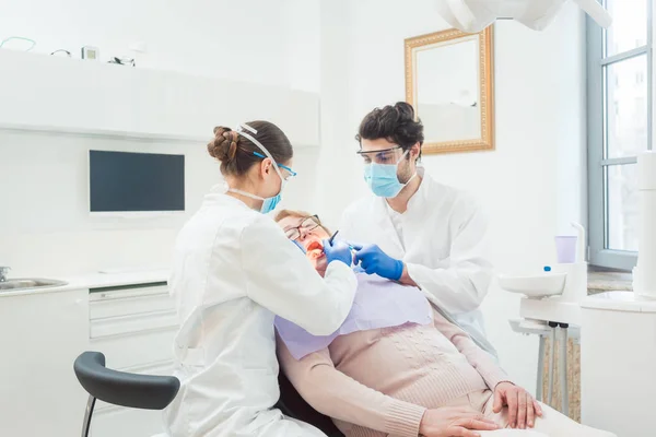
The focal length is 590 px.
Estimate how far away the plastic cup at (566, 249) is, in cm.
213.3
